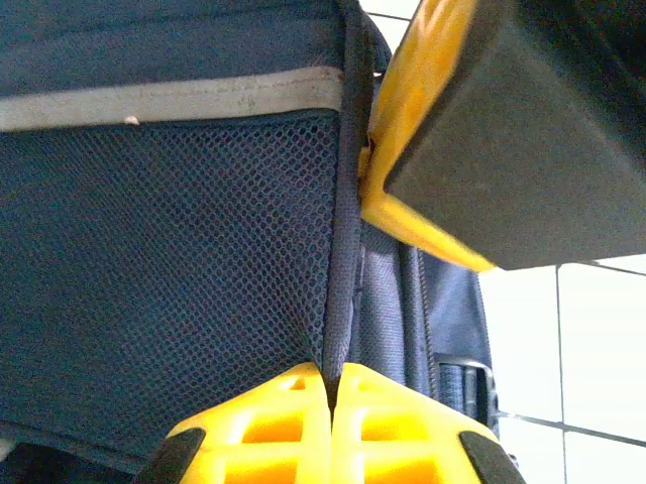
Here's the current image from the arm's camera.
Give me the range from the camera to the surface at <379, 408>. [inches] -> Estimated at 2.8 inches.
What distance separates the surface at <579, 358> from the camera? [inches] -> 9.0 inches, roughly.
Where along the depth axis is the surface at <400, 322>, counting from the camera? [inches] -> Its depth is about 4.4 inches.
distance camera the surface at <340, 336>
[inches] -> It's roughly 3.3 inches from the lens.
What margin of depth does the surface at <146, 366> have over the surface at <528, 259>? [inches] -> That's about 0.9 inches.
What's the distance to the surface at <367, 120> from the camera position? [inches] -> Roughly 3.6 inches.
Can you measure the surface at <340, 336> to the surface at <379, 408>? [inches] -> 0.7 inches or so.
